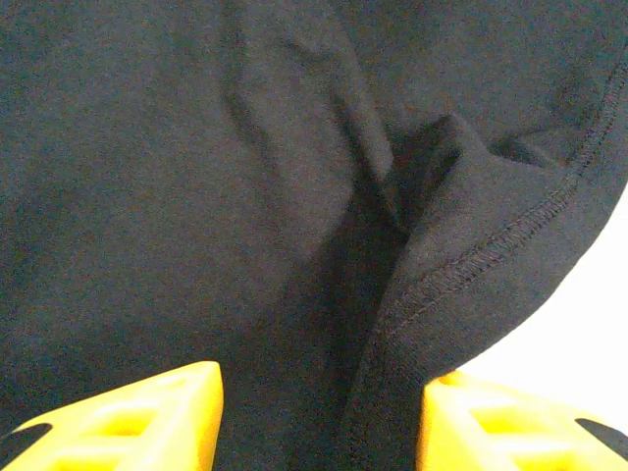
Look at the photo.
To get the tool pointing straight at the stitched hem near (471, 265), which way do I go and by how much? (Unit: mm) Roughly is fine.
right by 37 mm; up by 27 mm
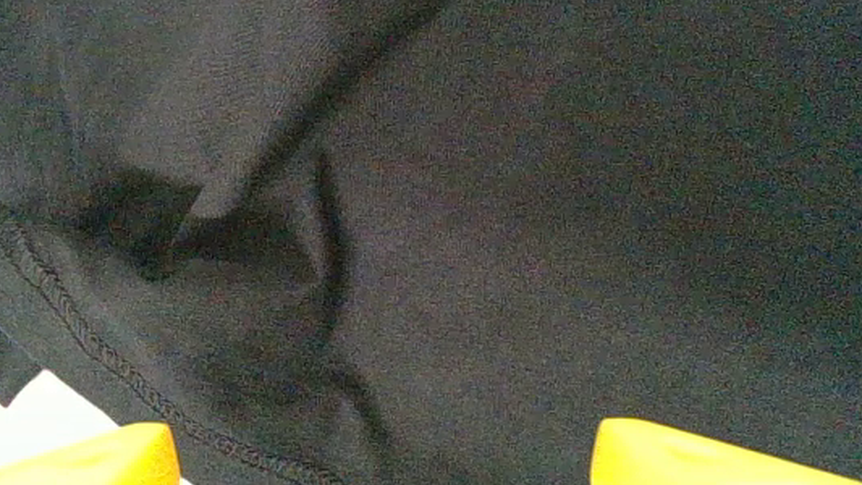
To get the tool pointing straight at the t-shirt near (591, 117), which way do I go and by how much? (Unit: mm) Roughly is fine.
right by 44 mm; up by 32 mm
